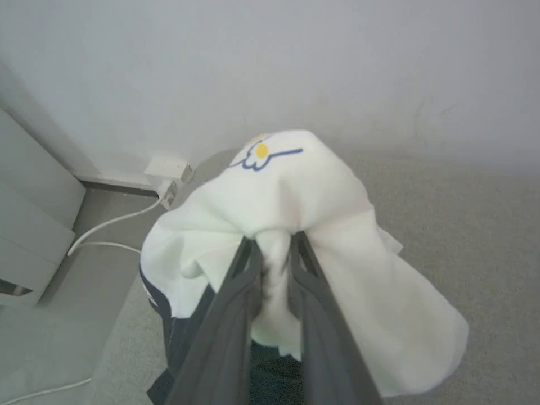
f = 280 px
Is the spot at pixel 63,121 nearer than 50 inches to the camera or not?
Yes
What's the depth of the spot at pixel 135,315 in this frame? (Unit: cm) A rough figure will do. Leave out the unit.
28
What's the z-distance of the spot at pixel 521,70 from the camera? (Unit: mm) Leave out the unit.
313
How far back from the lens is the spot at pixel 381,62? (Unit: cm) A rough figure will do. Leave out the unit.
35
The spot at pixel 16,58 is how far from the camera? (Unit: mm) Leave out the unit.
493
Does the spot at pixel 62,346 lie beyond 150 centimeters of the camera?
No
